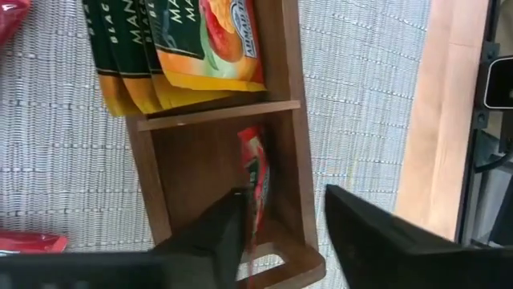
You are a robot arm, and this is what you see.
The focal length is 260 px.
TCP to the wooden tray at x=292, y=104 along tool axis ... 1.6 centimeters
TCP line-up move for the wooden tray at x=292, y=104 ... Right 0.5 centimeters / up 3.4 centimeters
